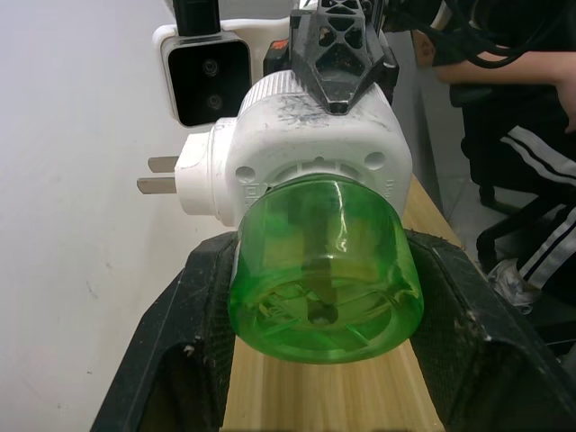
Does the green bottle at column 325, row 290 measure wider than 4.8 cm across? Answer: No
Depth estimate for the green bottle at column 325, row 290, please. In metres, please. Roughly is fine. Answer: About 0.07 m
